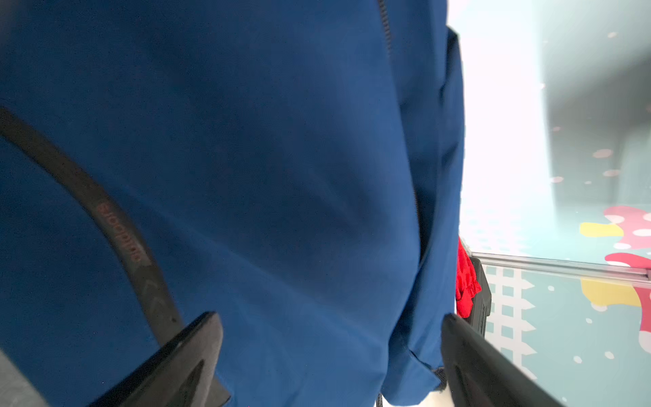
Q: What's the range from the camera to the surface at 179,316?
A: 10.9 centimeters
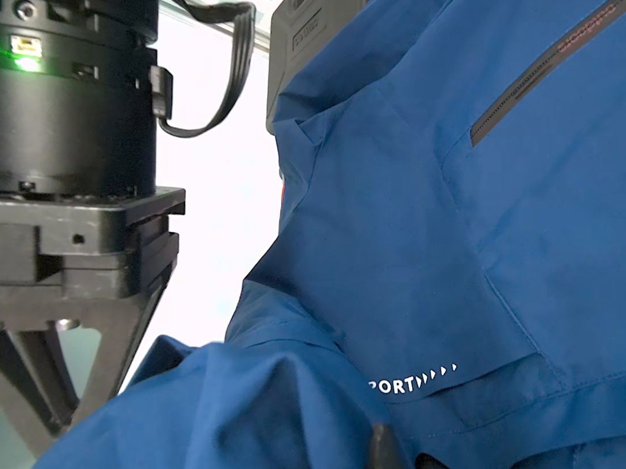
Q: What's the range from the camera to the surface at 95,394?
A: 14.7 centimeters
